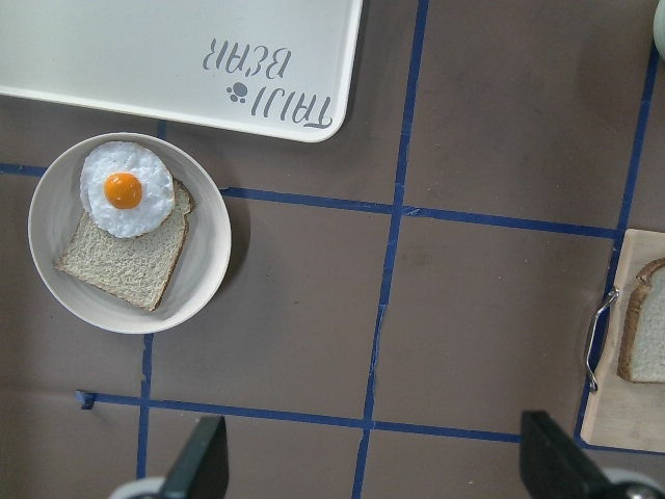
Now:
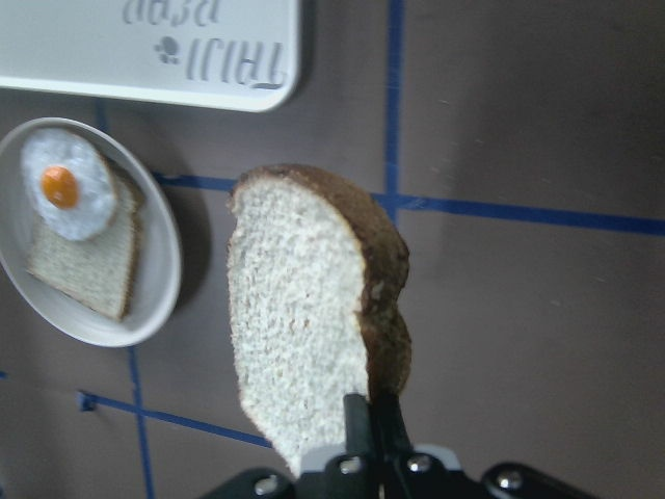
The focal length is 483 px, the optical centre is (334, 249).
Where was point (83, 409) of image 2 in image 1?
[79, 408]
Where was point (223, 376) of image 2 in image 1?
[244, 359]
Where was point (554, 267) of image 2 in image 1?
[501, 256]
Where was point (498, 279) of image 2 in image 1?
[467, 265]
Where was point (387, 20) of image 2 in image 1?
[404, 91]
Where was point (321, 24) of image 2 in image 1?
[359, 88]
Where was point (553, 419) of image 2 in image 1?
[500, 364]
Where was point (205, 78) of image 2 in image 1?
[266, 115]
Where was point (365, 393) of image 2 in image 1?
moved
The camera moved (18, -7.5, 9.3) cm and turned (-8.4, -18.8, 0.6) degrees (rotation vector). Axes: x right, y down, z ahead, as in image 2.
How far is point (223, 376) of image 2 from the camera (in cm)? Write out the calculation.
In image 1: (244, 359)
Lens distortion: small
Without the rotation = (244, 359) rotated by (8.4, 18.8, -0.6) degrees = (405, 285)
Disparity in x = 405 - 223 = 182 px
Pixels from centre = 405 - 334 = 71 px
Depth = (focal length × move right - pixels from centre × move ahead) / disparity = (483 × 18 - 71 × 9.3) / 182 = (8694 - 660.3) / 182 = 8033.7 / 182 = 44.1 cm
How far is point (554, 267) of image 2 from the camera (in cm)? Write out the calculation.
In image 1: (501, 256)
Lens distortion: small
Without the rotation = (501, 256) rotated by (8.4, 18.8, -0.6) degrees = (713, 175)
Disparity in x = 713 - 554 = 159 px
Pixels from centre = 713 - 334 = 379 px
Depth = (focal length × move right - pixels from centre × move ahead) / disparity = (483 × 18 - 379 × 9.3) / 159 = (8694 - 3524.7) / 159 = 5169.3 / 159 = 32.5 cm
